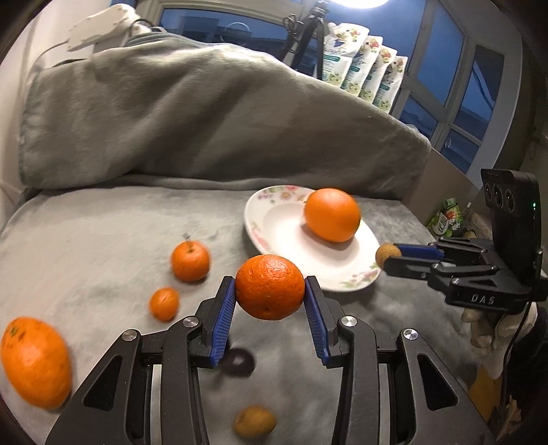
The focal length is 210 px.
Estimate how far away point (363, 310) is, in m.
0.197
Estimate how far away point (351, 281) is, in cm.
19.6
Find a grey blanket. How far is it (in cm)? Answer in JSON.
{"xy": [168, 105], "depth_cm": 19.8}
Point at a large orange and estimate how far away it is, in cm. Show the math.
Pixel: (269, 281)
Edges: (235, 287), (304, 287)
Size in pixels = 304 - 235 = 69 px
Actual size ≈ 3.7 cm
Depth = focal length × actual size / size in pixels = 210 × 3.7 / 69 = 11.3 cm
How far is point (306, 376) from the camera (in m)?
0.134
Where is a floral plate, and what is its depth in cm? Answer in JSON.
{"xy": [276, 229], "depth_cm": 25.5}
